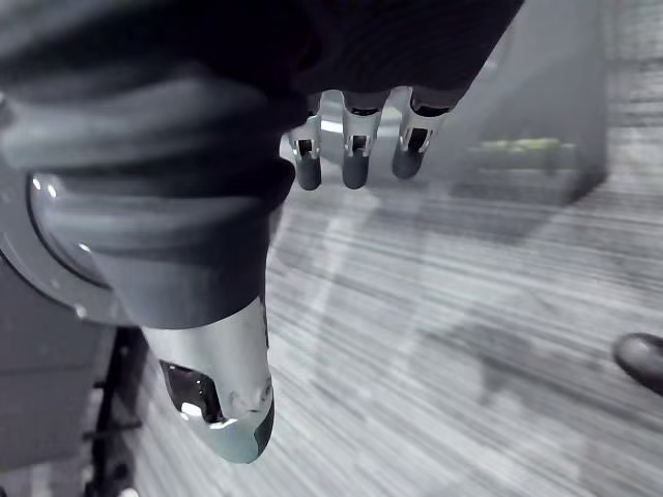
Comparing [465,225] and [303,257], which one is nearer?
[465,225]

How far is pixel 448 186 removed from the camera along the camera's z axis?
0.645 metres

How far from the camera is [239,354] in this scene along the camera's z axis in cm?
6.1

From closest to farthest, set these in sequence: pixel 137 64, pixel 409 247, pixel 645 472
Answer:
pixel 137 64 → pixel 645 472 → pixel 409 247

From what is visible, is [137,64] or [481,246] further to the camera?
[481,246]

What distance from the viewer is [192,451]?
4.050 feet

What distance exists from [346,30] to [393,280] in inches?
26.76

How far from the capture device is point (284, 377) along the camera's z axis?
2.998ft

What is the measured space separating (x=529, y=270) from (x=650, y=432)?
26.6 centimetres

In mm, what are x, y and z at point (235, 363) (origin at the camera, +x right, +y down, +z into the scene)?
(-17, 20, 61)

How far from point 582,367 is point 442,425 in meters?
0.257

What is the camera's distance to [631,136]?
0.459 meters

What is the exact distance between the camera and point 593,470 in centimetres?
45.4

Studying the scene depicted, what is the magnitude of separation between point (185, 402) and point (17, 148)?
50 mm

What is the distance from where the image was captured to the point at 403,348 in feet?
2.197

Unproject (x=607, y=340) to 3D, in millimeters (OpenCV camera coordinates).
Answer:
(419, 117, 458)

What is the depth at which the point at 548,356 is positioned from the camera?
0.504 meters

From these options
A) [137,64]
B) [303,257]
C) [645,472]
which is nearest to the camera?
[137,64]

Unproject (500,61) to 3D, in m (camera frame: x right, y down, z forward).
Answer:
(0.167, -0.187, 0.293)

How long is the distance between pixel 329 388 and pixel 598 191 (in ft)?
2.199

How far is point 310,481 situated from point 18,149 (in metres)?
0.957

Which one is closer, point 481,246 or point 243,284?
point 243,284

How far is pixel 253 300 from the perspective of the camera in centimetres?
6.0
